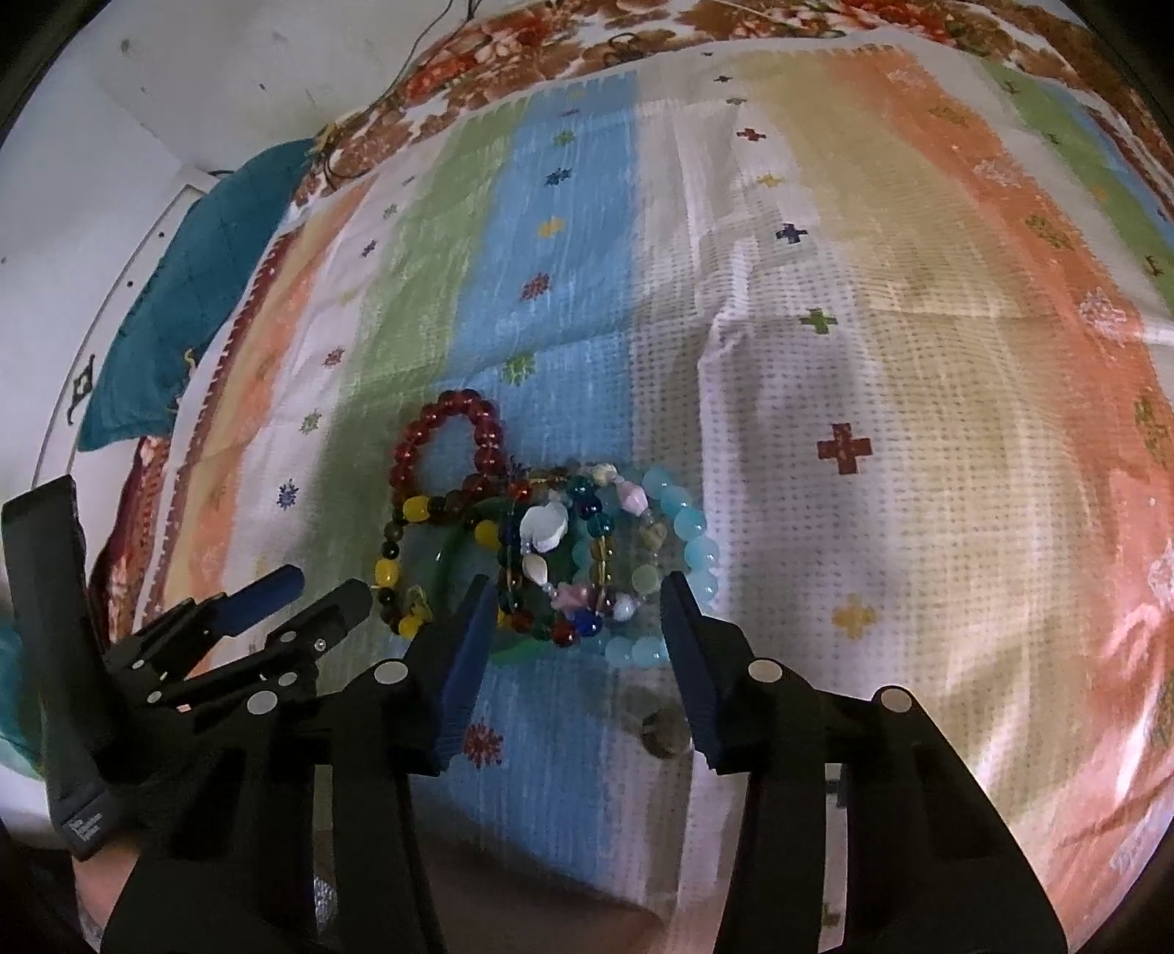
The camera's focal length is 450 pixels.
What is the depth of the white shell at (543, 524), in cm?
17.1
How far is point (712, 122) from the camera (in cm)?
23.7
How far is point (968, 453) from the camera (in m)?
0.121
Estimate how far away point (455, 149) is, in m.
0.369
